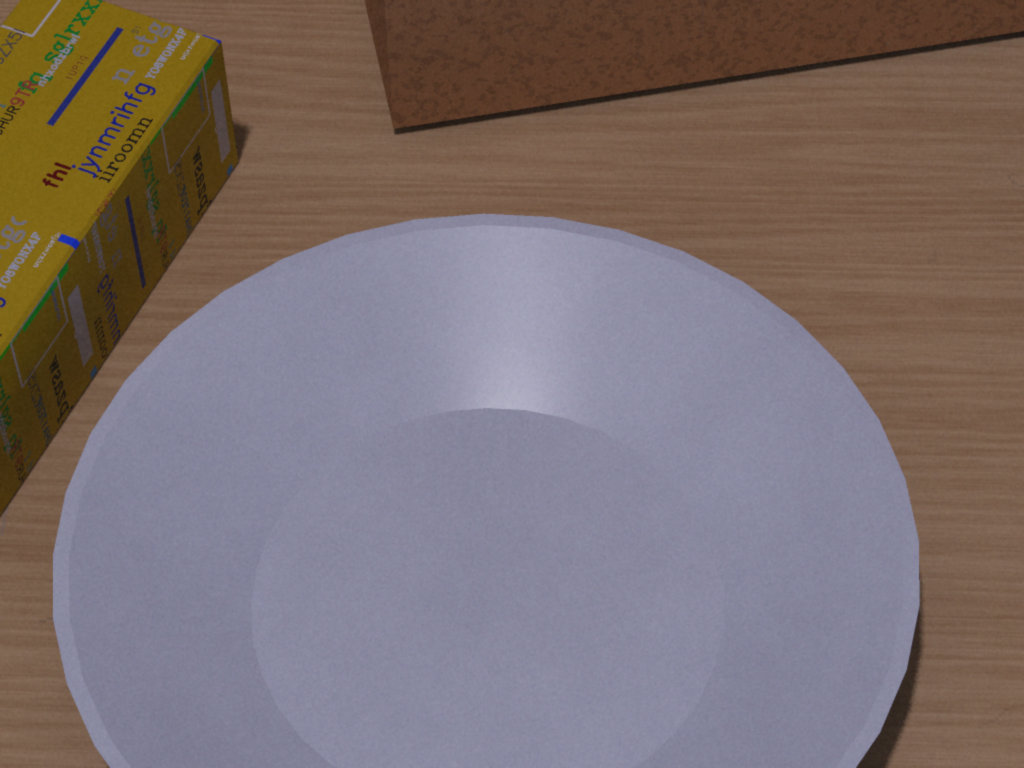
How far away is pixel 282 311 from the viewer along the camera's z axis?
56.0 centimetres

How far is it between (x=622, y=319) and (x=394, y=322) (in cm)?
4.6

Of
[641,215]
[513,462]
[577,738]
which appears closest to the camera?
[577,738]

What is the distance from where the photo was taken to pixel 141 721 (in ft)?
1.66

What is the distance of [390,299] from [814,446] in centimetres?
9.1

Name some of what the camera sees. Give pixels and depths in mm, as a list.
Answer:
- plate [487, 519]: 548 mm

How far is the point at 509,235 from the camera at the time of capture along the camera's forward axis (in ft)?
1.86

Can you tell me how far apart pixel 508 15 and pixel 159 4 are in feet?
0.31

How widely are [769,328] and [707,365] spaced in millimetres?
14

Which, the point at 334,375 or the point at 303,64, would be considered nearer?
the point at 334,375

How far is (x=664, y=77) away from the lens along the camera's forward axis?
0.61 m

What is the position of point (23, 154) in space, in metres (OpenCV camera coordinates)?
(-0.097, -0.046, 0.559)

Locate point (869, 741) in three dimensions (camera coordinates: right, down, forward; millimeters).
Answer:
(63, 63, 497)

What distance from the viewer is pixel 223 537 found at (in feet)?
1.78

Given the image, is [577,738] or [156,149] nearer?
[577,738]

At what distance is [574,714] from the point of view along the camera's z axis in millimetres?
523

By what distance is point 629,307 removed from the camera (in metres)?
0.56

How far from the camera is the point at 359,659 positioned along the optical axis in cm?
53.0
